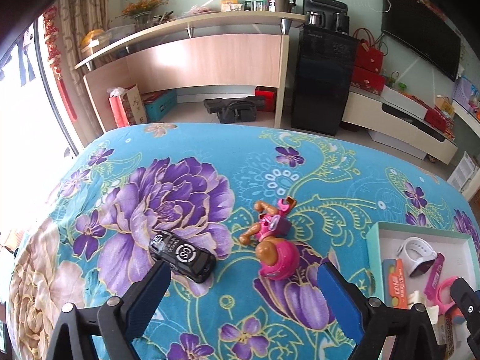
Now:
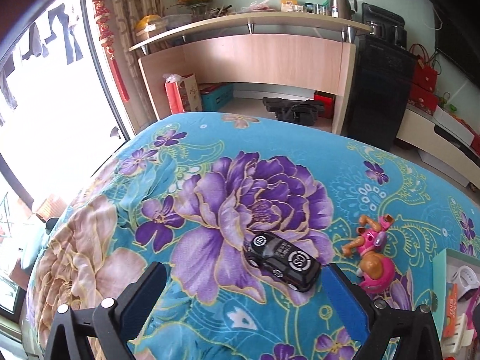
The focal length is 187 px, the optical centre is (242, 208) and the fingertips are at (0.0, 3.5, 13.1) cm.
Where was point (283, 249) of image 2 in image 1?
[171, 244]
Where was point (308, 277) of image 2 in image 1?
[195, 268]
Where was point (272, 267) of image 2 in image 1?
[167, 261]
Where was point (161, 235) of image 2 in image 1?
[90, 245]
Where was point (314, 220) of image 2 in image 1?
[213, 213]
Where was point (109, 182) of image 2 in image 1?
[53, 205]
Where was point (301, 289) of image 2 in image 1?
[195, 280]
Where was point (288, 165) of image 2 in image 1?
[194, 165]
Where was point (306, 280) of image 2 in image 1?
[195, 271]
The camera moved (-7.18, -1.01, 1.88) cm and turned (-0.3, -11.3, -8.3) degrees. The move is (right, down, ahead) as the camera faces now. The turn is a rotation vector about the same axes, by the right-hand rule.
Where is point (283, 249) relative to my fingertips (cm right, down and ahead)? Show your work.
Same point in image 1: (171, 244)
Lens distortion: too large to triangulate
Depth by eye: about 15.6 cm
Right of the camera = (x - centre x) * depth / focal length = (283 - 242) * 15.6 / 187 = 3.4 cm
Down from the camera = (y - centre y) * depth / focal length = (249 - 208) * 15.6 / 187 = 3.4 cm
From the fingertips = (right, down, depth) - fingertips = (3.4, 3.4, 15.6) - (0.0, 3.5, 13.1) = (3.4, -0.1, 2.5) cm
Would the fingertips close on that exact spot? no
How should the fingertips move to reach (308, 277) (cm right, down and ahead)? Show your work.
Same point in image 1: (195, 268)
Lens distortion: too large to triangulate
Depth by eye: about 14.1 cm
Right of the camera: about 5.5 cm
Down from the camera: about 5.7 cm
From the fingertips = (right, down, depth) - fingertips = (5.5, 5.7, 14.1) - (0.0, 3.5, 13.1) = (5.5, 2.2, 1.0) cm
Would the fingertips close on that exact spot? no
